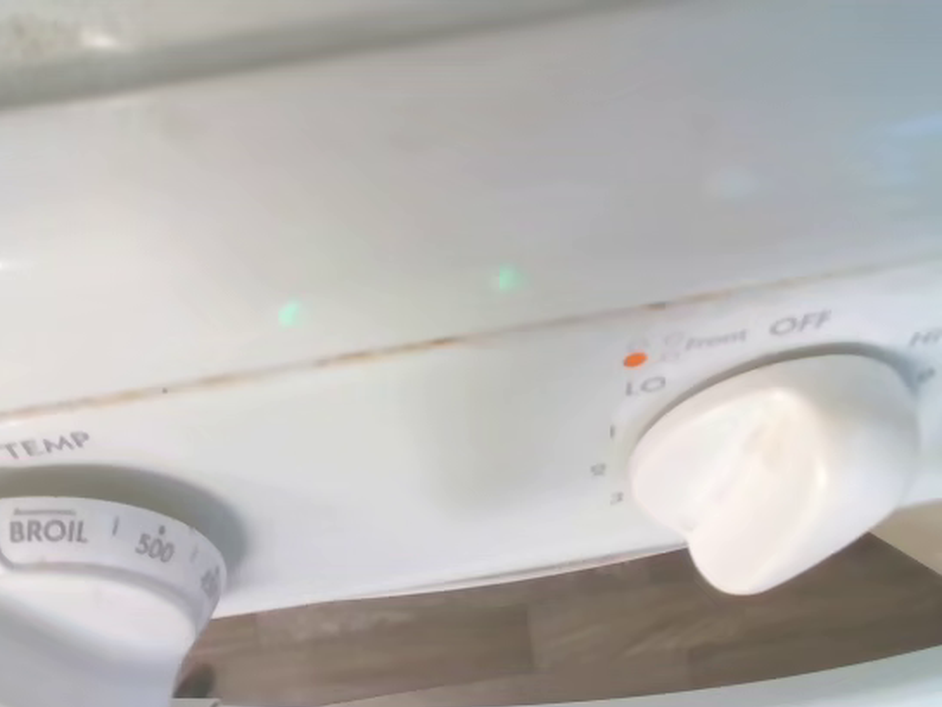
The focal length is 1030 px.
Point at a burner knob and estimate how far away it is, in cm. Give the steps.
Location: (778, 467)
Edge pixels: (672, 529), (906, 389)
Apparent size = sqrt((906 - 672)^2 + (529 - 389)^2) = 273 px
True size: about 4.9 cm
Distance from the camera = focal length * true size / apparent size = 1030 * 4.9 / 273 = 18.5 cm
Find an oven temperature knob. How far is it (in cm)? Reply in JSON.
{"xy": [45, 631], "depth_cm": 16.6}
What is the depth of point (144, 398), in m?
0.15
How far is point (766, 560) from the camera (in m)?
0.18
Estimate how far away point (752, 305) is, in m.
0.16
